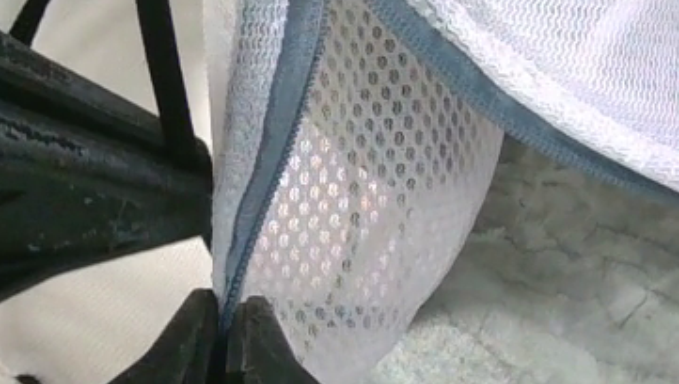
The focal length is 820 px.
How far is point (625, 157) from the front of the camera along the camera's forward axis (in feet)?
0.446

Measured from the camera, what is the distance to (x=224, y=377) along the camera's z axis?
105 mm

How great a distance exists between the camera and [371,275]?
0.173m

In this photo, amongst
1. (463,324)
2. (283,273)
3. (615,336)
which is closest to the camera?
(283,273)

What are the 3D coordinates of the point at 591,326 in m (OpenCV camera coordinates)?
(0.065, 0.035, 0.219)

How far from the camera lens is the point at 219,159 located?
13.2cm

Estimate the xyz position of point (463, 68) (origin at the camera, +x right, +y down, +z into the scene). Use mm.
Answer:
(19, -19, 129)

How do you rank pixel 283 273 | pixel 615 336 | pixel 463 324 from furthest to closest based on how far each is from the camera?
pixel 463 324 → pixel 615 336 → pixel 283 273

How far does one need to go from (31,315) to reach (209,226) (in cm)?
9.5

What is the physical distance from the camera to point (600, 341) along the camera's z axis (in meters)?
0.218

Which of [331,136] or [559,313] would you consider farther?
[559,313]

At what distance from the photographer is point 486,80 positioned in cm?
12.8

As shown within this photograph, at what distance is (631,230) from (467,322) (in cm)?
5.1

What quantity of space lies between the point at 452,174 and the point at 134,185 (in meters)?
0.081

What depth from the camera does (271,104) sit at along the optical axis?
0.423 feet

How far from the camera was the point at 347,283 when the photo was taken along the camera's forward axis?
6.59 inches

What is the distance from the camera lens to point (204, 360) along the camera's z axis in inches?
4.26

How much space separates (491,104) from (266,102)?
0.117ft

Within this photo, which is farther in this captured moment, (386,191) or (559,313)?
(559,313)

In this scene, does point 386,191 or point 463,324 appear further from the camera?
point 463,324

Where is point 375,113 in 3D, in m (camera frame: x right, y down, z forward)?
(0.007, -0.015, 0.160)

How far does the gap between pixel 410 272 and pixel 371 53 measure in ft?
0.181
